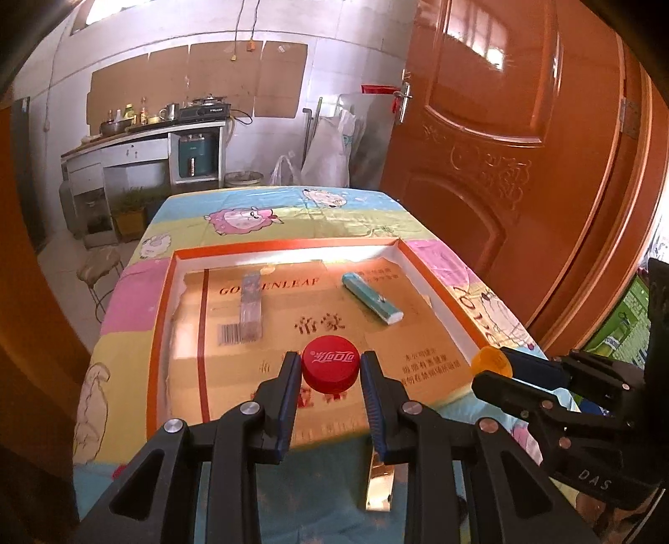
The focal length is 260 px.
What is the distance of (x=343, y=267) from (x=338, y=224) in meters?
0.137

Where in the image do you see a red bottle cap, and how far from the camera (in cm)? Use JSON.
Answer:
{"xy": [330, 363], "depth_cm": 12.2}

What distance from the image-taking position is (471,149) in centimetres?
58.3

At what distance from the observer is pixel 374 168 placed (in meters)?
1.447

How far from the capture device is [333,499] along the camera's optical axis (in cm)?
13.2

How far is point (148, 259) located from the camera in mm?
285

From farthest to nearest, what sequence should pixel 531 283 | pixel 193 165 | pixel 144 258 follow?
1. pixel 193 165
2. pixel 531 283
3. pixel 144 258

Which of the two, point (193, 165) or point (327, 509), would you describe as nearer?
point (327, 509)

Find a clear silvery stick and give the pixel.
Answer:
(250, 307)

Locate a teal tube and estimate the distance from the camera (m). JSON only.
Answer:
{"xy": [371, 297], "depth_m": 0.271}

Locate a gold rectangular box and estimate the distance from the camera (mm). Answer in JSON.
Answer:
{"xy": [378, 485], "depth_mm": 132}

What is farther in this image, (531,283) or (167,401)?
(531,283)

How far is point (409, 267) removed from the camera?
1.093 feet

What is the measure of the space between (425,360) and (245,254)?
0.765ft

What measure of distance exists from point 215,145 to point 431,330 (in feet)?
5.386

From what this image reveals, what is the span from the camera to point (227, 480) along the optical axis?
4.9cm

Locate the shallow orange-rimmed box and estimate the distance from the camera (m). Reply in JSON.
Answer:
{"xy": [165, 302], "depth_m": 0.208}

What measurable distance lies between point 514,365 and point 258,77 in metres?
2.130

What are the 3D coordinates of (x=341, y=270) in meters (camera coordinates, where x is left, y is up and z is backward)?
(-0.012, 0.028, -0.325)

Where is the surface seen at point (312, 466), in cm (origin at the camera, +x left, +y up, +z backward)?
(1.3, -12.1, -14.9)

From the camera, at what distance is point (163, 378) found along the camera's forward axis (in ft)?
0.545

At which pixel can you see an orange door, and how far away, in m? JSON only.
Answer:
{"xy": [522, 125], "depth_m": 0.400}

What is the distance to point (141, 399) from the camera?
153 millimetres
